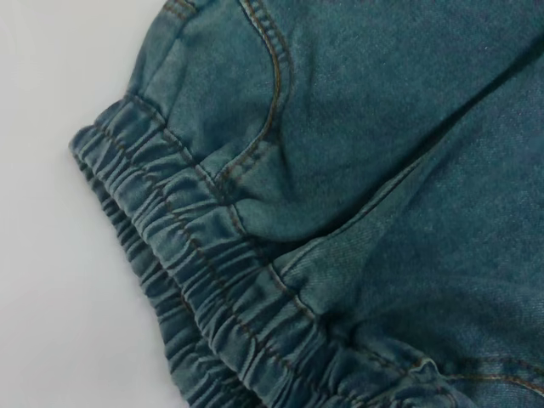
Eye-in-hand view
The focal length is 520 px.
Say the depth of point x=14, y=262. In inches, please. Format: JSON
=> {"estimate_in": 10.1}
Say the depth of point x=422, y=309. In inches, please. Format: JSON
=> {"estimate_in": 9.1}
Say the depth of point x=150, y=239. In inches, please. Format: JSON
=> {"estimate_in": 9.4}
Say the depth of point x=76, y=149. In inches, please. Format: JSON
=> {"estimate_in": 10.0}
Say the depth of point x=327, y=247. In inches, please. Format: JSON
=> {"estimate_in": 9.1}
Say the depth of point x=356, y=55. In inches, please. Format: JSON
=> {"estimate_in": 10.2}
